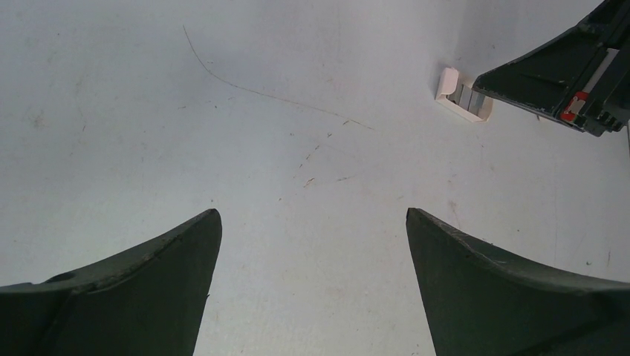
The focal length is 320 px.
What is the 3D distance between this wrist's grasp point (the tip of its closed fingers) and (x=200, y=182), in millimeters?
107

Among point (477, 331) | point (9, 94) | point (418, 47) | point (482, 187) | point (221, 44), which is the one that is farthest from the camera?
point (482, 187)

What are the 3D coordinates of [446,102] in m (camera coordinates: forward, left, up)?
(0.305, -0.125, 0.074)

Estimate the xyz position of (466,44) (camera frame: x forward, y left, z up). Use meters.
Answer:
(0.334, -0.157, 0.143)

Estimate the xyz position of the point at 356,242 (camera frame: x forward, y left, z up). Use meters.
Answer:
(0.266, -0.034, -0.053)

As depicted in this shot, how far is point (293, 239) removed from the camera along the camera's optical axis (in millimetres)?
244

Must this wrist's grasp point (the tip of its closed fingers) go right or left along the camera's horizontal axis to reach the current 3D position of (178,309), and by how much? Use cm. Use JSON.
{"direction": "left", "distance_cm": 4.4}

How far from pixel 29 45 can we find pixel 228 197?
147 mm

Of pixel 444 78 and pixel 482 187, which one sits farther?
pixel 482 187

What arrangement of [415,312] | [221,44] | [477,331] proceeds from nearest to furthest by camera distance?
[477,331], [221,44], [415,312]

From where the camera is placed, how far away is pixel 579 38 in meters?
0.225

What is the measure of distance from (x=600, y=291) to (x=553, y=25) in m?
0.480

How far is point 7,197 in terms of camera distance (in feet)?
0.586

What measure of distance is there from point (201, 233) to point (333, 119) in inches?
6.60

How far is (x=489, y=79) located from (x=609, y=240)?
322mm

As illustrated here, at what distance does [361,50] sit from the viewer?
28.1 centimetres

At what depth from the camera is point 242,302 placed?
22.6 cm

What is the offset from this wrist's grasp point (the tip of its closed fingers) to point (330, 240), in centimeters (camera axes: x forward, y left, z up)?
(10.8, -1.3, -3.2)

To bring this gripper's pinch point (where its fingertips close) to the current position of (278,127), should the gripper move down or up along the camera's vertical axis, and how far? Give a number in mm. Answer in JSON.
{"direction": "up", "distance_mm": 58}

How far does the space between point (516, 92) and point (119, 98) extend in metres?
0.295

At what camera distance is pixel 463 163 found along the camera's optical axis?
321 millimetres

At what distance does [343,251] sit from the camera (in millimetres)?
261

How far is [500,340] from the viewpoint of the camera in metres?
0.075

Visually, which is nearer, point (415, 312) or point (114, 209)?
point (114, 209)

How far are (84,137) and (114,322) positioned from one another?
0.167 metres

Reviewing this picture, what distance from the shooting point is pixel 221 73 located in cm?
23.1

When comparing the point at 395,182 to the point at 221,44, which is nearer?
the point at 221,44
